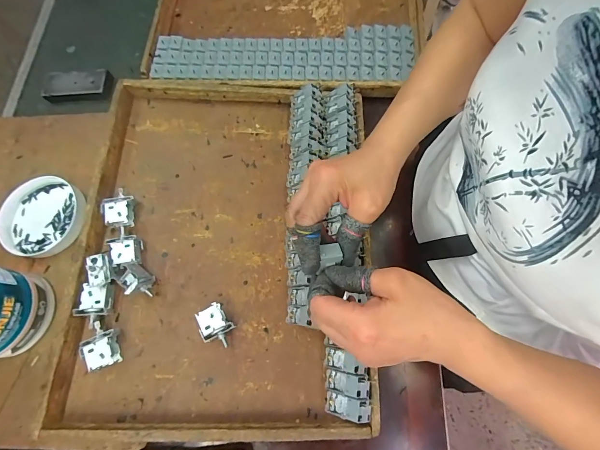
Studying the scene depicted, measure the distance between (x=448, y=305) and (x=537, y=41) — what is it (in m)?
0.194

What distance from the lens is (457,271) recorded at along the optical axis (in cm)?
36.0

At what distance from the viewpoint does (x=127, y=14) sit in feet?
2.186

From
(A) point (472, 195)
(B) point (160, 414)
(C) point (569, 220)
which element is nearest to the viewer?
(C) point (569, 220)

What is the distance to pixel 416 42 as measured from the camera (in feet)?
1.818

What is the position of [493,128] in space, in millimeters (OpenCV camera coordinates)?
(148, -74, 236)

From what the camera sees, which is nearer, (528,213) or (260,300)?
(528,213)

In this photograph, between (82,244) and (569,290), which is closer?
(569,290)

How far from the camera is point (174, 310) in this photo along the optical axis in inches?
16.95

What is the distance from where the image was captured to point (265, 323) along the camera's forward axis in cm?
42.9

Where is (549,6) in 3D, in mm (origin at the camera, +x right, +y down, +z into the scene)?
(161, -140, 196)

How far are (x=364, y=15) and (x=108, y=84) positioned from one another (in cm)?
50.2

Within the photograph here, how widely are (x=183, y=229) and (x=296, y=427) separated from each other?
30.1 cm

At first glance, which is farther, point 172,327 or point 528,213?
point 172,327

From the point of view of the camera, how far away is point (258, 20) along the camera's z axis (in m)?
0.626

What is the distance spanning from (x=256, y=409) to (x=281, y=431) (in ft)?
0.149

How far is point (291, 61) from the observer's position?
56.1cm

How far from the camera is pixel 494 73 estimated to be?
23.5 centimetres

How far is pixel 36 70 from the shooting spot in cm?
59.9

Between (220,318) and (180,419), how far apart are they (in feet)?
0.418

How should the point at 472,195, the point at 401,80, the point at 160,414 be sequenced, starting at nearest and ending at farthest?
the point at 472,195
the point at 160,414
the point at 401,80

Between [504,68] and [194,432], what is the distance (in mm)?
469

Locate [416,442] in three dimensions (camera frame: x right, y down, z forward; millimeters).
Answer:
(146, 272, 391)
